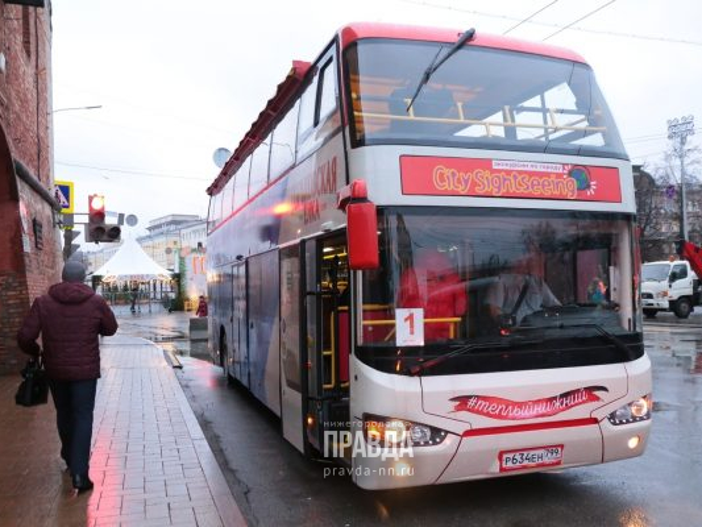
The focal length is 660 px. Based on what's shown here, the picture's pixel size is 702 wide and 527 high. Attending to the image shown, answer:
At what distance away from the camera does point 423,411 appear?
4590mm

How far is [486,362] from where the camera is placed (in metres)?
4.78

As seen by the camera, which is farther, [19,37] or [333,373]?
[19,37]

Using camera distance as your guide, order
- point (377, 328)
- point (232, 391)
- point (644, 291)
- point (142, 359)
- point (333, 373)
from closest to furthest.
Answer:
point (377, 328) < point (333, 373) < point (232, 391) < point (142, 359) < point (644, 291)

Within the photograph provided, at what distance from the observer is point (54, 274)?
16095 millimetres

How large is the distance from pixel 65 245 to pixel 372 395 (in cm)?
1775

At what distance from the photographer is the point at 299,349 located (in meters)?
6.23

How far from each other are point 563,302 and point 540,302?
8.6 inches

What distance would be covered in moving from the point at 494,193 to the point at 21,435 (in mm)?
5959

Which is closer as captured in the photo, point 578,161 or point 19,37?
point 578,161

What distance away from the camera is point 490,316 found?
16.2ft

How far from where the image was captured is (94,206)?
14.9m

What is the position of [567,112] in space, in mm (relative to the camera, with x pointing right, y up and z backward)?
(1871, 1306, -5710)

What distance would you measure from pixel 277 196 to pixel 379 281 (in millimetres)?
3062

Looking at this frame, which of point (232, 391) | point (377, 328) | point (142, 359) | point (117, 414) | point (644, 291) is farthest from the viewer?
point (644, 291)

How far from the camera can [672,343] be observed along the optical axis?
55.3ft

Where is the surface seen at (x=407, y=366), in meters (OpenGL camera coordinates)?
(0.40, -0.73, -4.67)

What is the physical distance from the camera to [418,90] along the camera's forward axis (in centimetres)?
520

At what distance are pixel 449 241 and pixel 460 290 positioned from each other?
37 cm

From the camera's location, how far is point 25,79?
43.3ft

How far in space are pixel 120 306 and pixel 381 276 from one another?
54537 mm

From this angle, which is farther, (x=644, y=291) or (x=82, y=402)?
(x=644, y=291)

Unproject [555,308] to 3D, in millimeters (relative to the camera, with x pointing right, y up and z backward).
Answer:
(1581, -352, -5108)
